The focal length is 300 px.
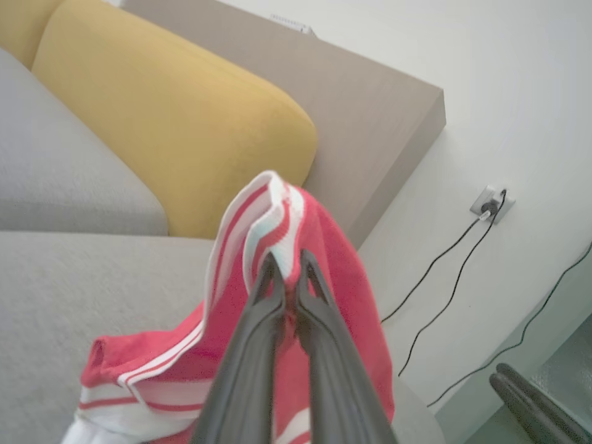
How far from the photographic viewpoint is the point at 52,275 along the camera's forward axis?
9.93 inches

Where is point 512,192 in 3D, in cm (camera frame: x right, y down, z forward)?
(59.4, -8.2, 83.5)

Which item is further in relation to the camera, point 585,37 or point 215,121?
point 585,37

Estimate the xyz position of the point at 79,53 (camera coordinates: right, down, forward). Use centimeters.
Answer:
(-61.9, -48.5, 84.4)

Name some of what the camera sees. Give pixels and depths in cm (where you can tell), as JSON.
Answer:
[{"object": "garment", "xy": [349, 290]}, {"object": "beige panel", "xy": [387, 105], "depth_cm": 75.9}, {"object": "wall socket", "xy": [492, 203], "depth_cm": 83.8}]

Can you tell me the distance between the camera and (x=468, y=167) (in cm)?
88.5

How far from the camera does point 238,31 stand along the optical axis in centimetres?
100.3

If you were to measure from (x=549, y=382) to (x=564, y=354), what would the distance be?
0.09m

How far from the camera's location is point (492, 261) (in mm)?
834

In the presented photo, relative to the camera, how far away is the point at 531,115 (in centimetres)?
83.8

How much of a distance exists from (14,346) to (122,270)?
0.14m

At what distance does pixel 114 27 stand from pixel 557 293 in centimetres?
133.2

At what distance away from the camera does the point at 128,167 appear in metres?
0.70

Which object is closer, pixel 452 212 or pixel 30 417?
pixel 30 417

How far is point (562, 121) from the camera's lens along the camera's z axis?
2.643 ft

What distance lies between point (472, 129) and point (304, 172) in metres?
0.53

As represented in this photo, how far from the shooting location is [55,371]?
0.18 meters

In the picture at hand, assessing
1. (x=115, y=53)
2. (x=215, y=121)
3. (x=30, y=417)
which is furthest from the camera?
(x=115, y=53)
